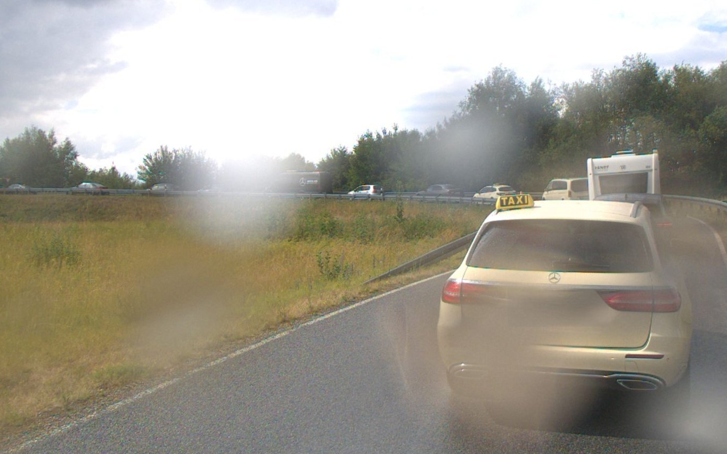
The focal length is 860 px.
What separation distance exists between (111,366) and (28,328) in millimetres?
3319

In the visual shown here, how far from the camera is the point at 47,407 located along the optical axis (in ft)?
21.3

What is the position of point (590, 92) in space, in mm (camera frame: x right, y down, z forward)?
(19142, -10807, 71492)

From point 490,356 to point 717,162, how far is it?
6459cm

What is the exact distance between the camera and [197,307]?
43.0ft

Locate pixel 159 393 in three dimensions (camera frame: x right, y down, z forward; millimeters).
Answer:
(-1634, 1271, 7041)

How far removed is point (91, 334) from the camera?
1046cm

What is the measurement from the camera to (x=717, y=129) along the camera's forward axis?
64433 mm

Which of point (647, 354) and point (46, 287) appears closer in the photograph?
point (647, 354)

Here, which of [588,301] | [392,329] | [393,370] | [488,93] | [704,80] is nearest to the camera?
[588,301]

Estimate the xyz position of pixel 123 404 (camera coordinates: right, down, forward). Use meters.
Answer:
(-1.80, 1.27, 6.61)

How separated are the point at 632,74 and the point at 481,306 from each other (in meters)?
67.9

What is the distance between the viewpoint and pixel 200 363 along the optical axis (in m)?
8.16

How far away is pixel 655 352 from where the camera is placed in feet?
17.6

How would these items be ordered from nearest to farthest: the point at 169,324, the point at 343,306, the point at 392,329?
the point at 392,329 < the point at 169,324 < the point at 343,306

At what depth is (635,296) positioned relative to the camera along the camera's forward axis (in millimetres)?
5427

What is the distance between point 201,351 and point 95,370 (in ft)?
3.44

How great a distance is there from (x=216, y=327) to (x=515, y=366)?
5.86m

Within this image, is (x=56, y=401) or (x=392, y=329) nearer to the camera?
(x=56, y=401)

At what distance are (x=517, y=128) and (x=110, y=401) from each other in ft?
235

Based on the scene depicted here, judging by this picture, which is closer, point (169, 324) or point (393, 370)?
point (393, 370)

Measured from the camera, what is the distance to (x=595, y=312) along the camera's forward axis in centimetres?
559

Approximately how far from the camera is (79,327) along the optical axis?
11274mm
